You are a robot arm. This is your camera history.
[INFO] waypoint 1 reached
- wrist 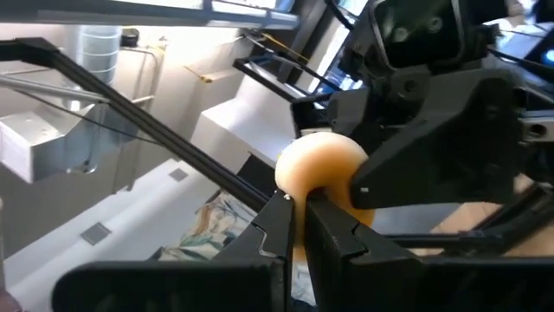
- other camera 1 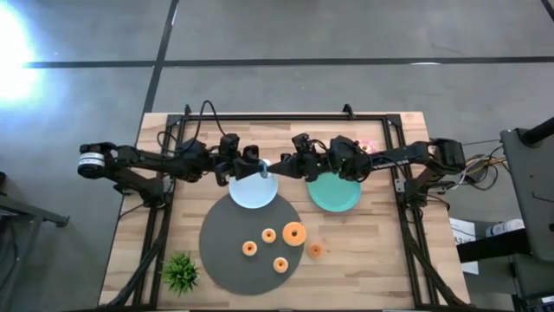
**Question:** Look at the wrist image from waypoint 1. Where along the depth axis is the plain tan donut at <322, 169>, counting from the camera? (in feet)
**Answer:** 0.3 ft

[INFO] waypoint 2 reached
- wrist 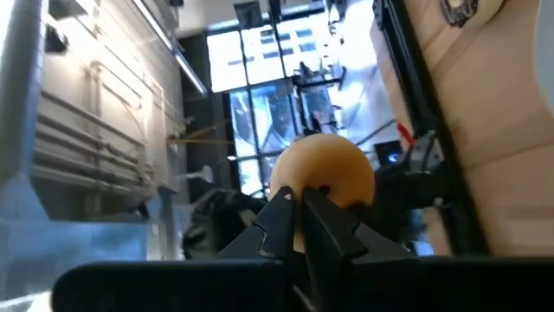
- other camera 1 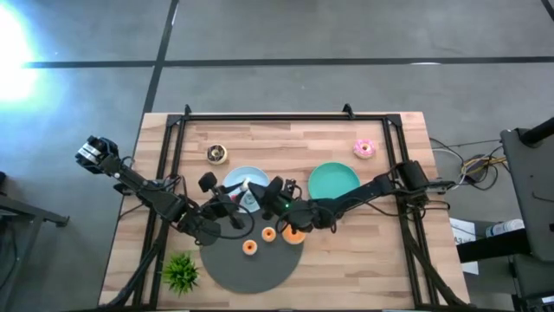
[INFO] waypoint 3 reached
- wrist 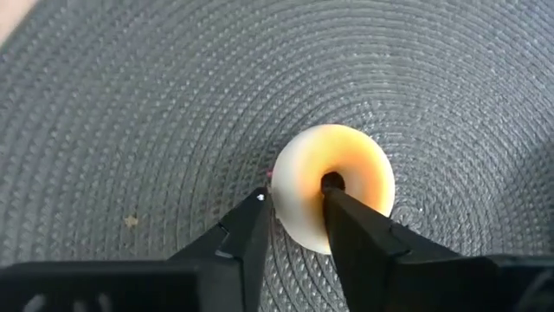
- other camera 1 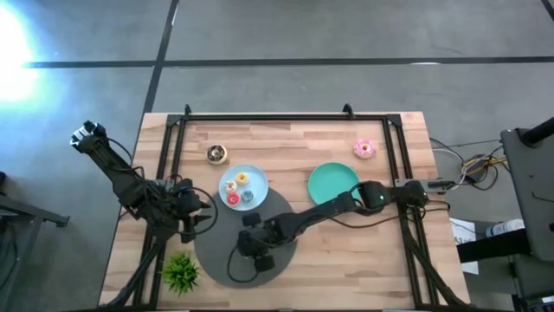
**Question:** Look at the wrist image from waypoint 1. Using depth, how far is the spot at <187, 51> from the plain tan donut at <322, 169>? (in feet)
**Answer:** 11.6 ft

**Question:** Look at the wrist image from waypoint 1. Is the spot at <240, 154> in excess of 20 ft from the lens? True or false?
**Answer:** False

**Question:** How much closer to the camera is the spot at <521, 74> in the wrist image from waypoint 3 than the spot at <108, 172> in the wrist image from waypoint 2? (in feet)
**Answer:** 9.0 ft

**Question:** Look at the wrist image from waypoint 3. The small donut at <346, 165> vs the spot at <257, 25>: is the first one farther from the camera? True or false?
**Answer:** False

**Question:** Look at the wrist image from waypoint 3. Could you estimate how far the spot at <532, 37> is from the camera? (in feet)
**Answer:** 0.5 ft

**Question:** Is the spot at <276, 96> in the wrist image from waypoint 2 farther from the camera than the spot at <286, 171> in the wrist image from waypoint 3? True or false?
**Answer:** True

